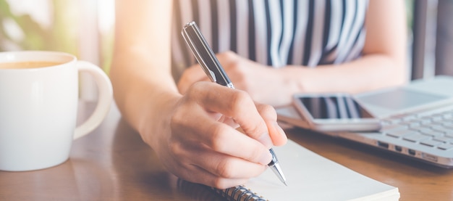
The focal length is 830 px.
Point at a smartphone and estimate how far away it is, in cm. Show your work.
Location: (334, 112)
Edges: (293, 103), (380, 122)
Apparent size = √((380 − 293)² + (122 − 103)²) = 89 px
True size ≈ 11.0 cm
Distance from the camera = focal length × true size ÷ apparent size = 830 × 11.0 ÷ 89 = 102.6 cm
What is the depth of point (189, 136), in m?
0.793
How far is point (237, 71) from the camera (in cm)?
119.6
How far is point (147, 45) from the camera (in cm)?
116.7
